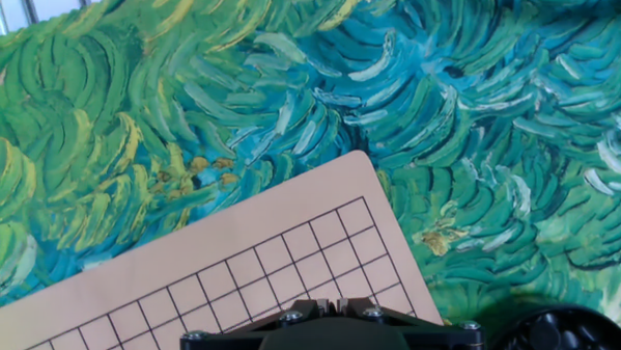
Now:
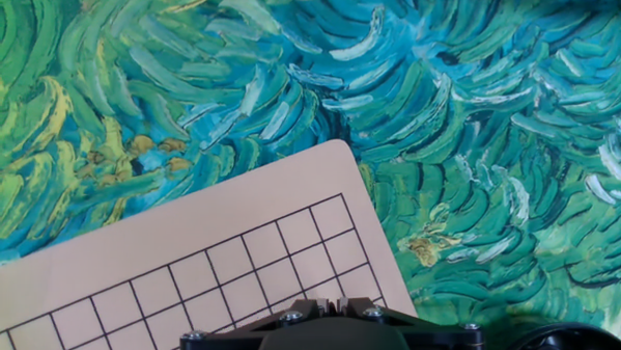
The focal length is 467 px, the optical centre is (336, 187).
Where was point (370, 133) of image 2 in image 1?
[386, 143]
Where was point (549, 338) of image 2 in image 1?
[547, 315]
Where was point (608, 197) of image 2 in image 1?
[606, 189]
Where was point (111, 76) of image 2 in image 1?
[171, 108]
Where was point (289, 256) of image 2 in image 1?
[321, 250]
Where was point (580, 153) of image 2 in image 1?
[579, 149]
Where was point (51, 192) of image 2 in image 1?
[131, 206]
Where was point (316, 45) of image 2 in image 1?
[336, 69]
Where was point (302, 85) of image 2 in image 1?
[326, 106]
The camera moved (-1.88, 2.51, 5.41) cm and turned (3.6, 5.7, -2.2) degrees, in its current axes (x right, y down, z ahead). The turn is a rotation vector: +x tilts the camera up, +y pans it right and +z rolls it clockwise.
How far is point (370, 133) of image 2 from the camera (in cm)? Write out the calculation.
In image 1: (386, 143)
Lens distortion: small
With the camera's turn undone = (386, 143) rotated by (-3.6, -5.7, 2.2) degrees = (340, 174)
Parallax in y = 174 - 133 = 41 px
Pixels from centre = 174 - 187 = -13 px
Depth = (focal length × move down - pixels from centre × move ahead) / parallax = (467 × 2.51 - (-13) × 5.41) / 41 = (1172.17 - (-70.33)) / 41 = 1242.5 / 41 = 30.3 cm
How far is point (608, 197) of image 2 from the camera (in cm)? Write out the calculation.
In image 1: (606, 189)
Lens distortion: small
With the camera's turn undone = (606, 189) rotated by (-3.6, -5.7, 2.2) degrees = (547, 227)
Parallax in x = 547 - 608 = -61 px
Pixels from centre = 547 - 336 = 211 px
Depth = (focal length × move right - pixels from centre × move ahead) / parallax = (467 × (-1.88) - 211 × 5.41) / (-61) = (-877.96 - 1141.51) / (-61) = -2019.47 / (-61) = 33.1 cm
